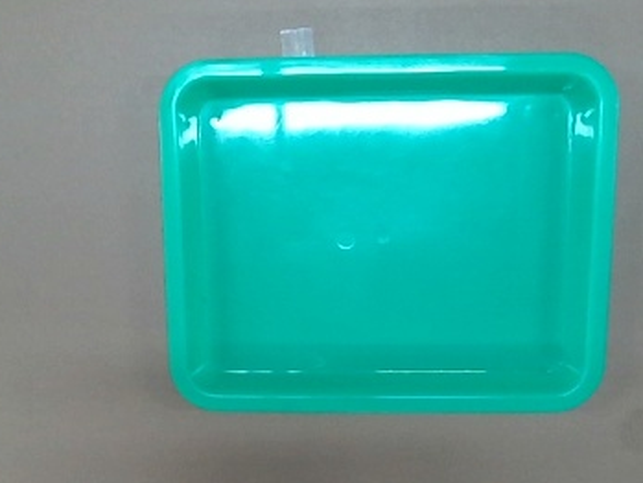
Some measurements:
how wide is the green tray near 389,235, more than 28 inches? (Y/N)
N
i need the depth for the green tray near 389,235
556 millimetres
